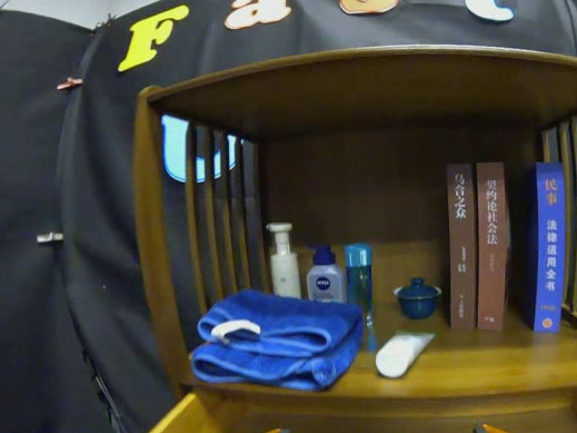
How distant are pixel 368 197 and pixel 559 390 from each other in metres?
0.485

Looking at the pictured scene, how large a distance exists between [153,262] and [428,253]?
461 mm

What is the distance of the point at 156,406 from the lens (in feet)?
3.759

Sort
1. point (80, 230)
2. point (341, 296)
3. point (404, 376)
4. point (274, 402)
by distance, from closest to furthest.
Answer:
1. point (404, 376)
2. point (274, 402)
3. point (341, 296)
4. point (80, 230)

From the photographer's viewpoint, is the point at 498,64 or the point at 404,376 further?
the point at 404,376

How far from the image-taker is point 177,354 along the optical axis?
383mm

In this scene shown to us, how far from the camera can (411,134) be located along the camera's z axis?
0.631 m

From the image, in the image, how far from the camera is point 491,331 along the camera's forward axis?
1.384 ft

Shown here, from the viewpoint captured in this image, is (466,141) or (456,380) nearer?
(456,380)

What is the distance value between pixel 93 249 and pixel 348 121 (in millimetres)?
1011

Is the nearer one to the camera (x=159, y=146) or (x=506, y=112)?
(x=159, y=146)

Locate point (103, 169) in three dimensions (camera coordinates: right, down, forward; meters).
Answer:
(-0.672, -0.225, 1.186)

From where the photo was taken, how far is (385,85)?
0.395 m

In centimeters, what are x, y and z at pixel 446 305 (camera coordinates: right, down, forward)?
(26.6, 17.0, 55.8)

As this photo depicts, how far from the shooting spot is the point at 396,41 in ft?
3.455

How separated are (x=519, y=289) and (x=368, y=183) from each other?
34.3 cm

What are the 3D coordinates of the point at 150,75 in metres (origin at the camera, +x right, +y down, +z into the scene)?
(-0.548, -0.626, 1.205)

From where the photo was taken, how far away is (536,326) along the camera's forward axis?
15.33 inches

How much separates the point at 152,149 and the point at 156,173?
1.24 inches

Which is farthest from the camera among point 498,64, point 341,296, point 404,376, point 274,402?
point 341,296

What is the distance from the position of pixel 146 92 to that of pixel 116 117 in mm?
978

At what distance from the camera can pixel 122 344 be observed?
3.864ft

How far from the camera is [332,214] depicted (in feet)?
2.208
